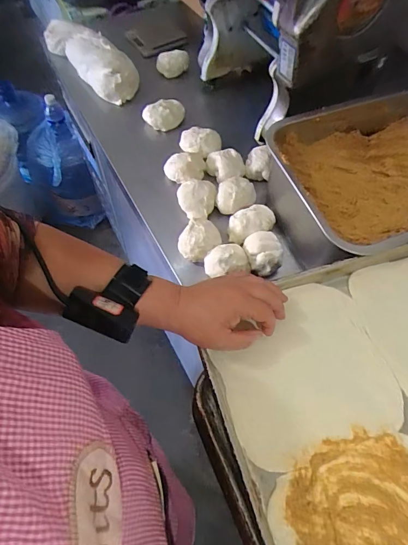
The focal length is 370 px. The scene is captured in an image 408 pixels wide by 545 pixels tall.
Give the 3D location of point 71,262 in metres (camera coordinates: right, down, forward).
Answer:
(-0.136, -0.010, 0.385)

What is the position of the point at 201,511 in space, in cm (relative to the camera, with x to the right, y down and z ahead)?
(-0.9, 72.1, 112.8)

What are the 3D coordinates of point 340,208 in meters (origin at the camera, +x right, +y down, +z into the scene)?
(0.214, -0.099, 0.585)

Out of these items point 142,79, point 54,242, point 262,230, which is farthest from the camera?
point 142,79

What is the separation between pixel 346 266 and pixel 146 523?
1.220 ft

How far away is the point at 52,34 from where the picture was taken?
807 millimetres

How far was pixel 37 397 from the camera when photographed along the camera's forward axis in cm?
25.2

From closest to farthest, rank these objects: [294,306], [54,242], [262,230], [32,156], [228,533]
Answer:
[54,242]
[294,306]
[262,230]
[228,533]
[32,156]

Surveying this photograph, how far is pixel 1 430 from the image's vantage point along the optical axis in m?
0.223

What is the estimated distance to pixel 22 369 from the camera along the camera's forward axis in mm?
250

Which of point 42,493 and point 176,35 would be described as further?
point 176,35

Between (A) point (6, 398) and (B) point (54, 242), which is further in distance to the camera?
(B) point (54, 242)

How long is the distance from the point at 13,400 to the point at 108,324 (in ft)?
0.432

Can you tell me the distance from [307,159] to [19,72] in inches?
48.98

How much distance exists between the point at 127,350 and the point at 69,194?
0.664 metres

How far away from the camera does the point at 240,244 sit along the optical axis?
2.110 ft

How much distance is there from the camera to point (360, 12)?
56.3 centimetres

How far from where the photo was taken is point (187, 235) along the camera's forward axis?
62.7 cm

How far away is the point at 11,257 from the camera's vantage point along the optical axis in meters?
0.355

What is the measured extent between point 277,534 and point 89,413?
0.757ft

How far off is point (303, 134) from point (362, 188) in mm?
131

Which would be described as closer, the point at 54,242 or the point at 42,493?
the point at 42,493

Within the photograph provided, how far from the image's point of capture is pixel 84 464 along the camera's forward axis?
0.264 metres
